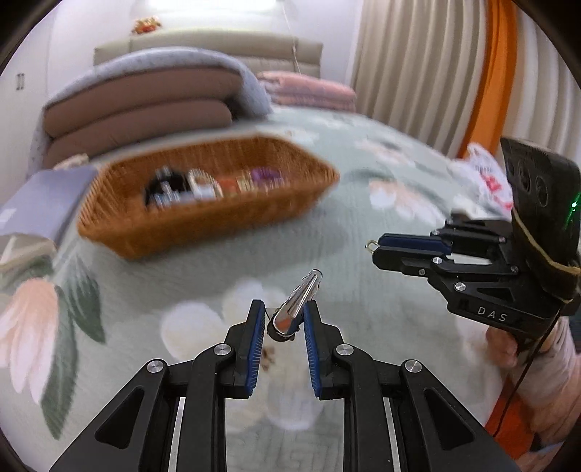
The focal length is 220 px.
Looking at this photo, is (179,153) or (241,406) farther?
(179,153)

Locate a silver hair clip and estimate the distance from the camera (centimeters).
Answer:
(295, 305), 11.3 centimeters

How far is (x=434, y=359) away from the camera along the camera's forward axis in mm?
157

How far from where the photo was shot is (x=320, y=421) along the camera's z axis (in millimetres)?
120

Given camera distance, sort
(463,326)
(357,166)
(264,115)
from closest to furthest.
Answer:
(463,326) → (357,166) → (264,115)

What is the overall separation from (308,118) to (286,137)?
0.425 meters

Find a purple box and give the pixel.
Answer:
[47,203]

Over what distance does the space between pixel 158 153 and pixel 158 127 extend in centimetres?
34.2

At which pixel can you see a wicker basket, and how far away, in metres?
(203,222), 0.198 metres

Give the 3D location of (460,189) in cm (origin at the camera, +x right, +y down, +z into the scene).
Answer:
(55.4, -18.6, 53.3)

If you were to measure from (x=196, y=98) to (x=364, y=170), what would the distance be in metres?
0.524

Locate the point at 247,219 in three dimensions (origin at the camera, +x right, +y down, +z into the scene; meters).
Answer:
(-0.040, -0.030, 0.229)

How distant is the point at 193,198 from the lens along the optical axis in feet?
0.695

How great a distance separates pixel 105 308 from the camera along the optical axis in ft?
0.501

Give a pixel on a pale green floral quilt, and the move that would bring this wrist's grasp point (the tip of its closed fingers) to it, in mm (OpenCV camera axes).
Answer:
(363, 291), offset (77, 7, 80)

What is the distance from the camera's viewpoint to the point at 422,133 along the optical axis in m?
1.400

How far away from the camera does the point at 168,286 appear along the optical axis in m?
0.184

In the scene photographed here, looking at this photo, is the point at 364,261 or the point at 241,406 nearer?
the point at 241,406

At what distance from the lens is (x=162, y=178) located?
0.696ft

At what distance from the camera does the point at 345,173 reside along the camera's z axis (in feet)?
1.381

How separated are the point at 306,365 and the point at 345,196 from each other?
0.269 metres
